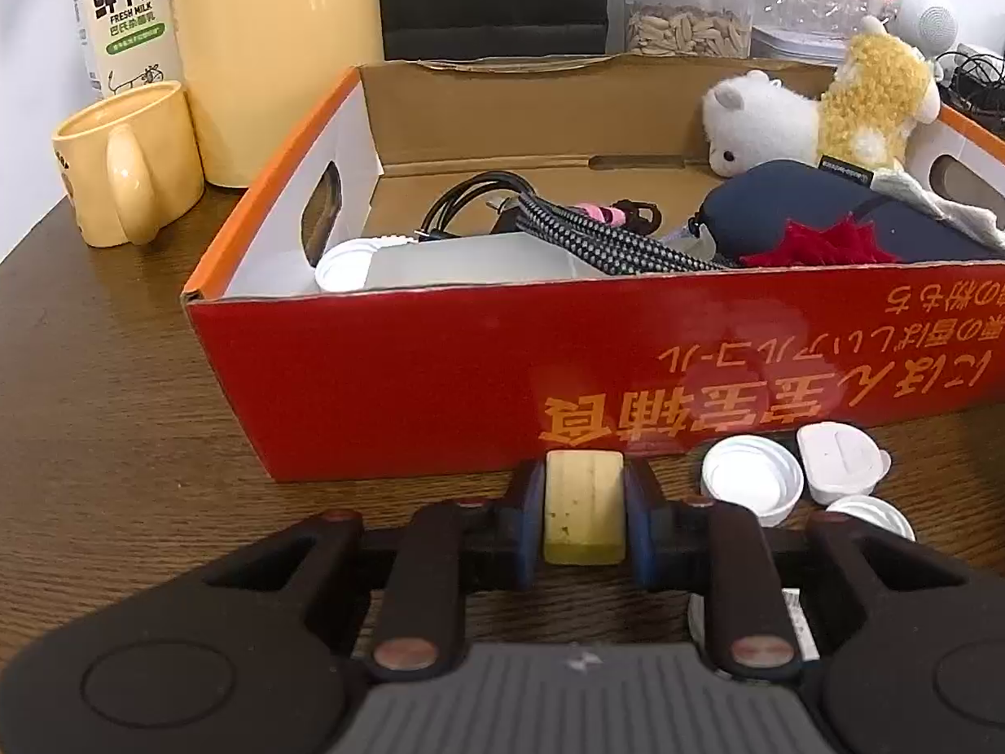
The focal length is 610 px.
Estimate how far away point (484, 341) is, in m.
0.140
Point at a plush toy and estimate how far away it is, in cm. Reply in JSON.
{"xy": [827, 117], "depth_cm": 30.0}
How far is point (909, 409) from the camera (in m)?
0.190
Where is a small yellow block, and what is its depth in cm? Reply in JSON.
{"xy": [583, 508], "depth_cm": 13.4}
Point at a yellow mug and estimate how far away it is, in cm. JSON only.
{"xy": [123, 162], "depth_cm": 24.1}
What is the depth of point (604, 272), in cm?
17.9
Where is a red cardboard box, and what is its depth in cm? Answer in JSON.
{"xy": [754, 353], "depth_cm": 15.6}
